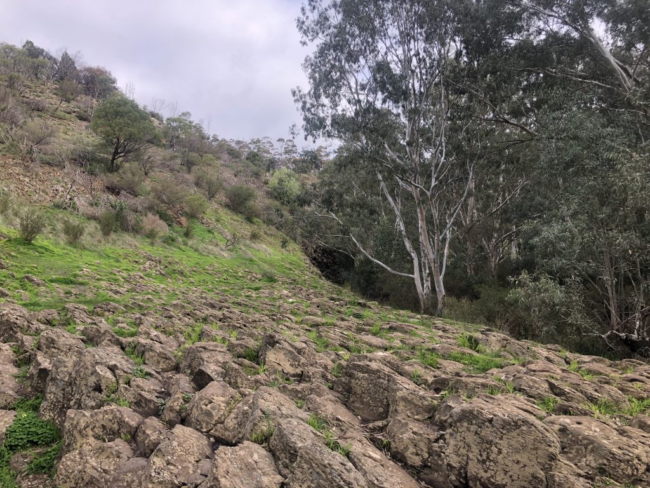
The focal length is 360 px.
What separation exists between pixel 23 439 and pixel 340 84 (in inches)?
746

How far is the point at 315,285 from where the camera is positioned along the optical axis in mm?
22547

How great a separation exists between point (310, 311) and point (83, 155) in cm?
2198

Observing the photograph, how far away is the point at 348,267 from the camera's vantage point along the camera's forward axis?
31578 mm

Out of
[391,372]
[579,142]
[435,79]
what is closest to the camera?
[391,372]

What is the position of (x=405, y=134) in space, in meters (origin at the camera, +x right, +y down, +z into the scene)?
(4.23, -5.77, 19.08)

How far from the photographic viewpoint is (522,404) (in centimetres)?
409

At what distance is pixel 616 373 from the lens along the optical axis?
19.7 ft

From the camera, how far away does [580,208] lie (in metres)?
11.1

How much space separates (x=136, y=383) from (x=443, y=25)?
17.9 m

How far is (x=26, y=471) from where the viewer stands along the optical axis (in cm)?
366

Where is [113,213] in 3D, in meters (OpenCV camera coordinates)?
(-11.12, -1.62, 19.08)

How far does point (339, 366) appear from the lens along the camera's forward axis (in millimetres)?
5875

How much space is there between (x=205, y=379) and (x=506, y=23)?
17.9 metres

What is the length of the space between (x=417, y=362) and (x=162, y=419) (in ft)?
12.7

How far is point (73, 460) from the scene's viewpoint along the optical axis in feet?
11.7

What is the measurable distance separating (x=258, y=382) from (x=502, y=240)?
20844mm

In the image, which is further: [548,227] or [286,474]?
[548,227]

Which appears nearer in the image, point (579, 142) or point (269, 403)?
point (269, 403)

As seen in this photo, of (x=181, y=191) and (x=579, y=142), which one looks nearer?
(x=579, y=142)

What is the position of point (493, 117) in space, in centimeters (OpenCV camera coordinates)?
(878, -660, 1888)

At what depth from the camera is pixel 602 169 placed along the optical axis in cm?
1080

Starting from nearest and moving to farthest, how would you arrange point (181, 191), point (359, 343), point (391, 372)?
point (391, 372), point (359, 343), point (181, 191)
